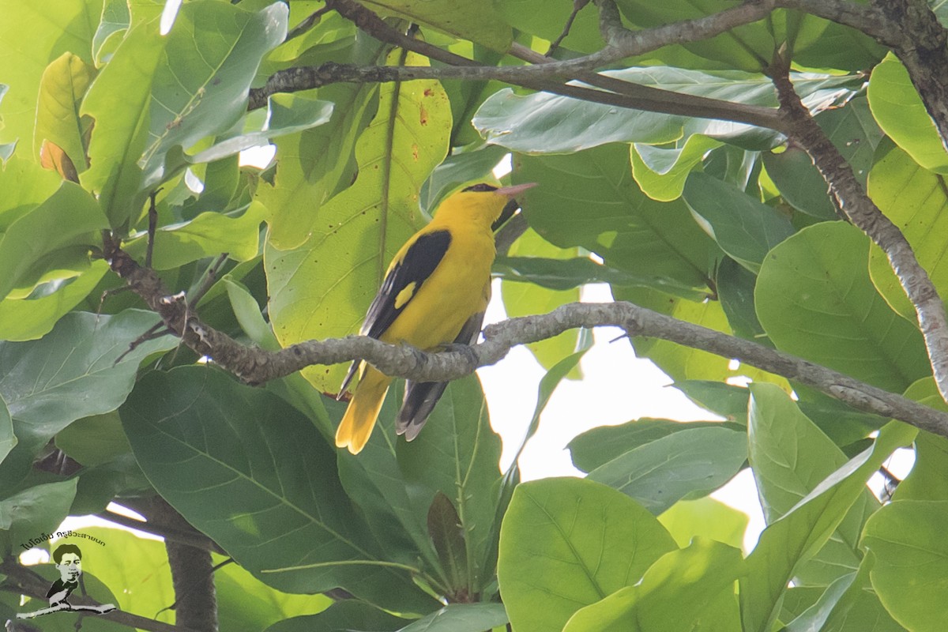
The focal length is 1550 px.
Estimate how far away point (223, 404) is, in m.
0.934
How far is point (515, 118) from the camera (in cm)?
100.3
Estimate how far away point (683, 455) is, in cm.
90.9
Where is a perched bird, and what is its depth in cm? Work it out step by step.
Location: (428, 304)
Edge pixels: (352, 452), (489, 185)
Size in the image = sqrt((489 - 352)**2 + (452 - 185)**2) = 300 px
Actual size ~ 25.2 cm
Distance = focal length * actual size / size in the image = 1550 * 25.2 / 300 = 130.2 cm
